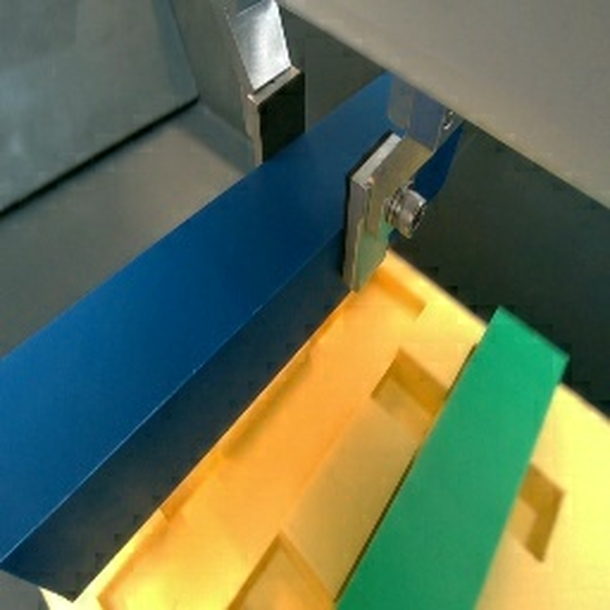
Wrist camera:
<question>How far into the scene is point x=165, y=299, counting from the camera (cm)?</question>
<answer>10.3</answer>
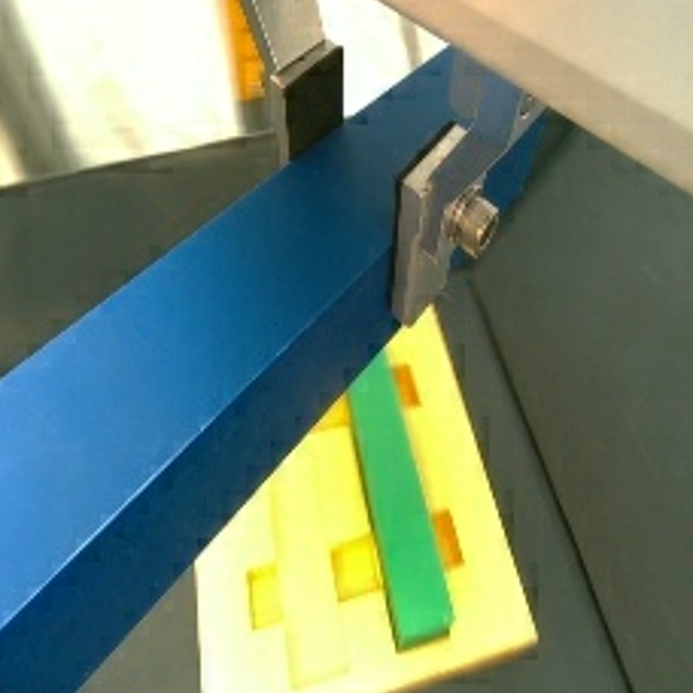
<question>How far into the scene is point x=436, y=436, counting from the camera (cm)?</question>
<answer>39.5</answer>
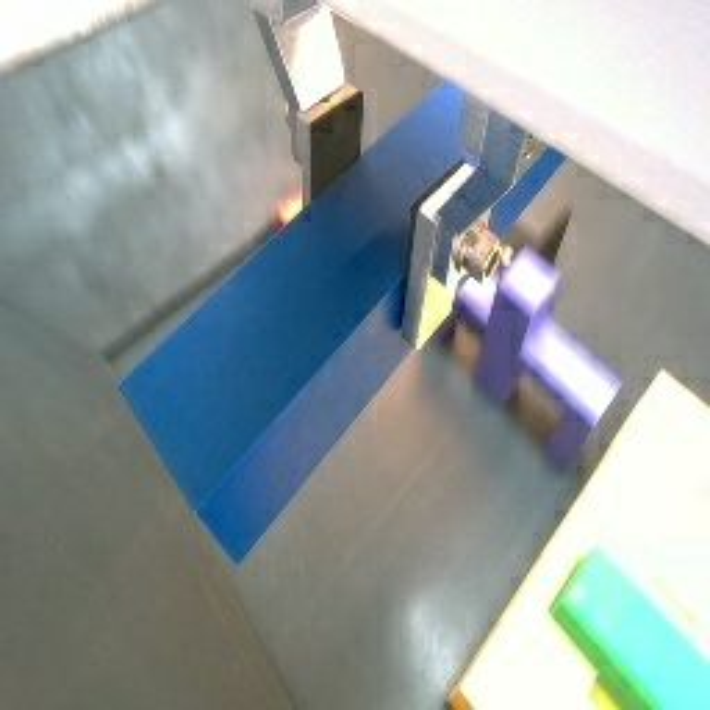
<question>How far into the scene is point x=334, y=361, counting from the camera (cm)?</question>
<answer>13.4</answer>
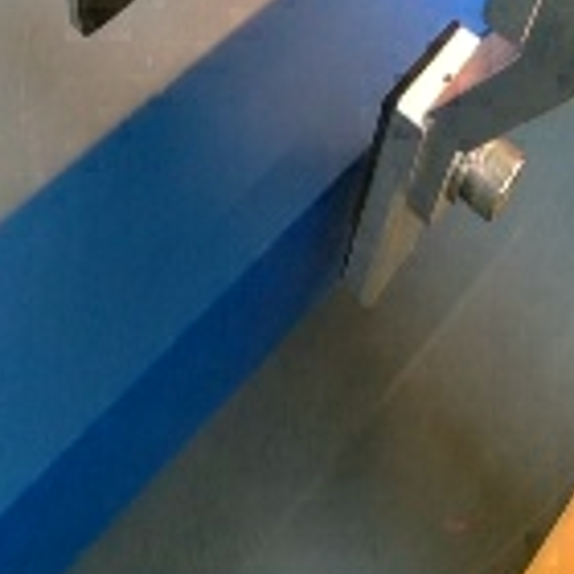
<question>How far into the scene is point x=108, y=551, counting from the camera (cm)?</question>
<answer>12.9</answer>
